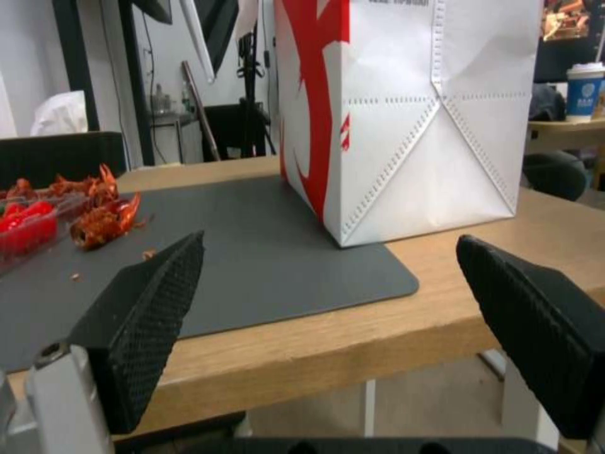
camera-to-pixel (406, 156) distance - 26.8 cm
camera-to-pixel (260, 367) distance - 16.0 cm
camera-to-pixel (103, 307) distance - 7.7 cm
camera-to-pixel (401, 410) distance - 111.2 cm
